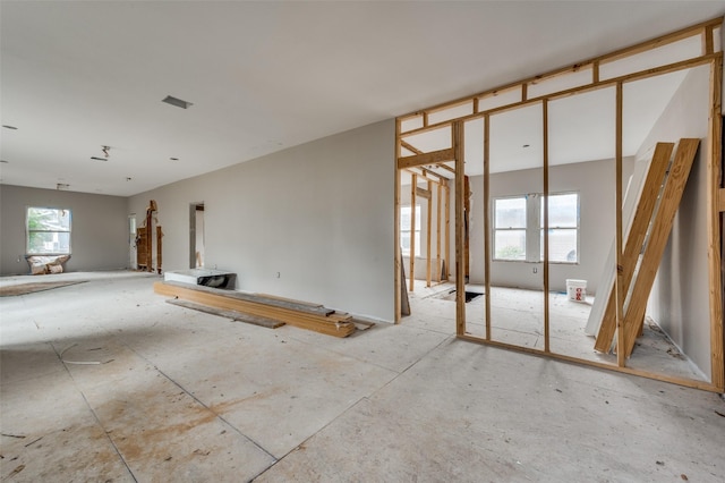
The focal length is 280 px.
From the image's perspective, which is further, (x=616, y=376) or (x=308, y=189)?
(x=308, y=189)

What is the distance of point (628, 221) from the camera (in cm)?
335

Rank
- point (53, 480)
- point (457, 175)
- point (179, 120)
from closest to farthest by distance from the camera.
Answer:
1. point (53, 480)
2. point (457, 175)
3. point (179, 120)

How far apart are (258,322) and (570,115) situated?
520cm

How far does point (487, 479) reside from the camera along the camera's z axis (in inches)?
56.3

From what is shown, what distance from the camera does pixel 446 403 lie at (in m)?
2.10

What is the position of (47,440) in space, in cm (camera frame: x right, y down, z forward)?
(-188, 118, 169)

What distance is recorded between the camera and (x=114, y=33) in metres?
2.36

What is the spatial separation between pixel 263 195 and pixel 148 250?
6.86m

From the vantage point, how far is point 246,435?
1.75m

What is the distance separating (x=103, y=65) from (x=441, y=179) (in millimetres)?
6330

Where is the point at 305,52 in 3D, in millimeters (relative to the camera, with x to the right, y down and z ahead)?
(-526, -1736, 2619)

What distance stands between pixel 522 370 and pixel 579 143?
14.4 feet

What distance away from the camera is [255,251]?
616 cm

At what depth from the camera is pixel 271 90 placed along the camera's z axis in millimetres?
3314

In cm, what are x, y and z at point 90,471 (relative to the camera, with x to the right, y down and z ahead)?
(-141, 118, 147)

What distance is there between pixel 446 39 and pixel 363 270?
9.78 ft

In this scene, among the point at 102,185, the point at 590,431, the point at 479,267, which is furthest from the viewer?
the point at 102,185

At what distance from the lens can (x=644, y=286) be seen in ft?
8.93

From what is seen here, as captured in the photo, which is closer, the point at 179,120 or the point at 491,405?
the point at 491,405

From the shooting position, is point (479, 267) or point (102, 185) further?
point (102, 185)

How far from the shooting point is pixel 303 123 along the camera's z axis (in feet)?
14.0

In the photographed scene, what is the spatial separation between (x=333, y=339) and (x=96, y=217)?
1207 cm
